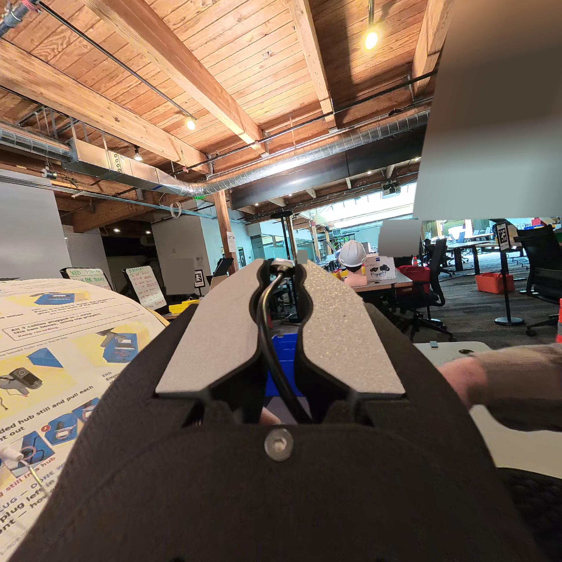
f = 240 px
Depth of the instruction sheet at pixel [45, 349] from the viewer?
0.29 m
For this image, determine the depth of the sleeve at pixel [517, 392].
0.25 m
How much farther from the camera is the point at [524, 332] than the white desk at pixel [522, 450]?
1.96 m
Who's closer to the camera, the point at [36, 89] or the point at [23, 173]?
The point at [36, 89]
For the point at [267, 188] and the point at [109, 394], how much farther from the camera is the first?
4.74 m
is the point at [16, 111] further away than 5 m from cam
No
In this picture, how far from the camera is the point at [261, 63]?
2.83 m
